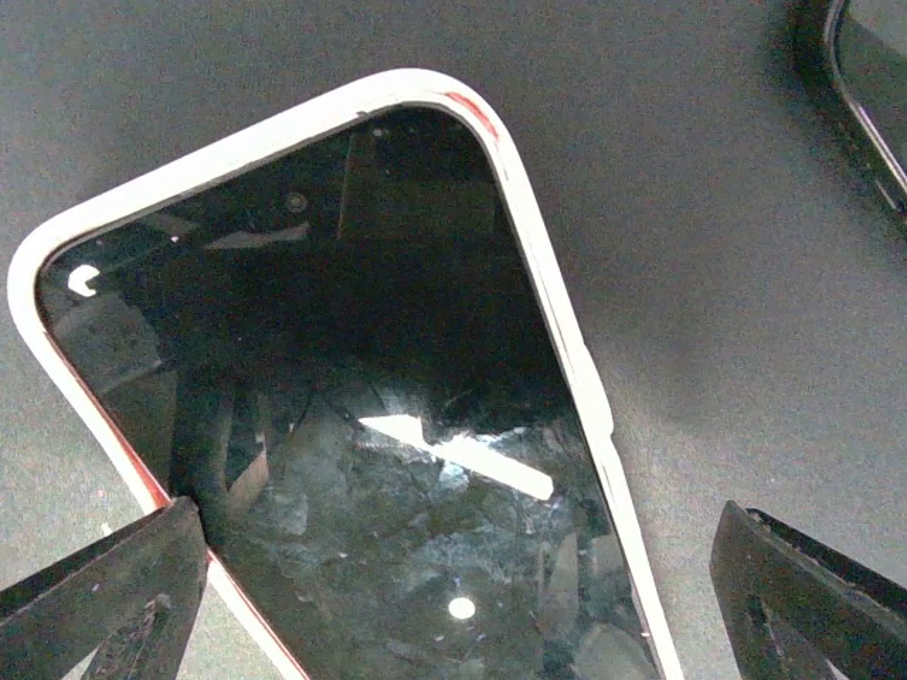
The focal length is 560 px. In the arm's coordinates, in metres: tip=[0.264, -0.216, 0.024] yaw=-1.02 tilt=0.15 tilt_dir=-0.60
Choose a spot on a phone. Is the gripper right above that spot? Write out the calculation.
Phone: at (848, 41)
Going straight down, the gripper lands at: (453, 509)
Error right in the image ≈ 0.062 m
Error up in the image ≈ 0.077 m
Image right, in the arm's axes = (cos(yaw), sin(yaw)) = (cos(-1.02), sin(-1.02)) = (0.523, -0.852)
Image up, in the arm's axes = (-sin(yaw), cos(yaw)) = (0.852, 0.523)
Move = error right × image right + error up × image up = 0.062 × (0.523, -0.852) + 0.077 × (0.852, 0.523) = (0.098, -0.013) m
Target = tip + move = (0.264, -0.216) + (0.098, -0.013) = (0.362, -0.229) m
Length of the move = √(0.098² + (-0.013)²) = 0.099 m
Lined up (within 0.02 m)? 0.099 ≥ 0.02, so no
